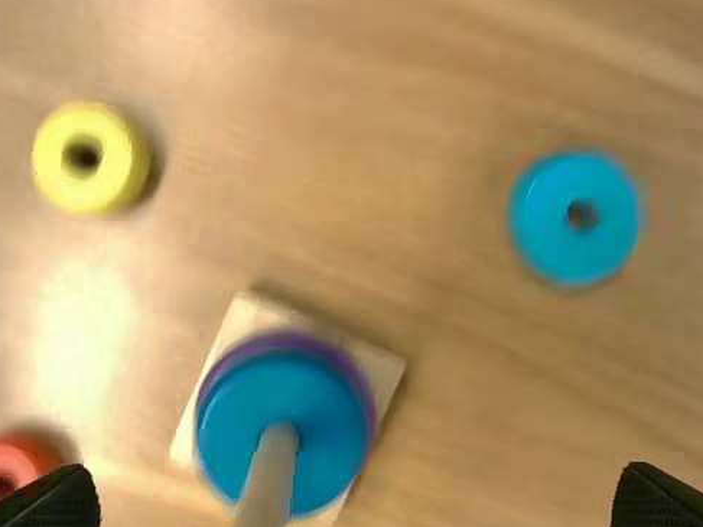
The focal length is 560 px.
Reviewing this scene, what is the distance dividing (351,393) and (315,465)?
0.107 feet

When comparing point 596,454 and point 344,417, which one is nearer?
point 344,417

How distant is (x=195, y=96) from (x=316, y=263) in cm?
9.6

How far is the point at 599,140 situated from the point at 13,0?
0.927 feet

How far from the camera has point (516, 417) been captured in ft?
0.914

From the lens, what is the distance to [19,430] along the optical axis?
26.4 centimetres

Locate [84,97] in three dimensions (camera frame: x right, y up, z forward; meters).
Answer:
(-0.124, 0.077, 0.262)

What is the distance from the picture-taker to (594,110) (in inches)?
10.87

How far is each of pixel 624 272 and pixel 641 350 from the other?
0.041 meters

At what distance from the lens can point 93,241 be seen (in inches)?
10.40

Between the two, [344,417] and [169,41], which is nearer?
[344,417]

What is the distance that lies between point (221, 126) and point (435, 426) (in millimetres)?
179

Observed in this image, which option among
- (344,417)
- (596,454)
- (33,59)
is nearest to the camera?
(344,417)

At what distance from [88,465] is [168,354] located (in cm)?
6.8

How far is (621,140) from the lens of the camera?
27.7 cm

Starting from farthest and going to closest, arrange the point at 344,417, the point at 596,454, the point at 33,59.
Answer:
the point at 596,454 → the point at 33,59 → the point at 344,417

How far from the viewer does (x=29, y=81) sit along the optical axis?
10.26 inches

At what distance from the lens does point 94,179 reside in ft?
0.802

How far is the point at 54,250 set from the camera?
0.864 feet

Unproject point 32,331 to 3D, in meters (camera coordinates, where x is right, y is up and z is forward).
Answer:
(-0.152, -0.032, 0.263)

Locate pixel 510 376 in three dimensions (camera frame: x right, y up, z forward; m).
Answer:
(0.079, -0.057, 0.278)

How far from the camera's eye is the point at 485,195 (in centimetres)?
27.4
